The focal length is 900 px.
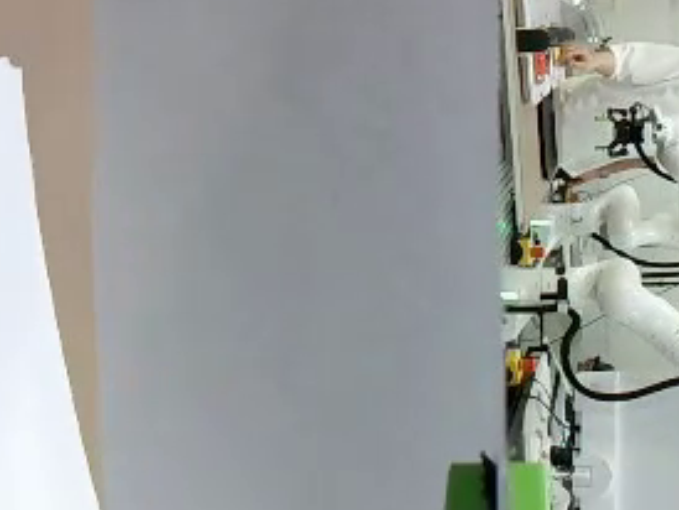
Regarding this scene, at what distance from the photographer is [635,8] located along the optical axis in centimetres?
472.2

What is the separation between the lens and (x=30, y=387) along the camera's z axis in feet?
1.18

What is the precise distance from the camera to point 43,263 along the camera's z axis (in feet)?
1.21

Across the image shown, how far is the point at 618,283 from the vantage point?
211.1 centimetres

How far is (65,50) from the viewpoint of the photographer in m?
0.39
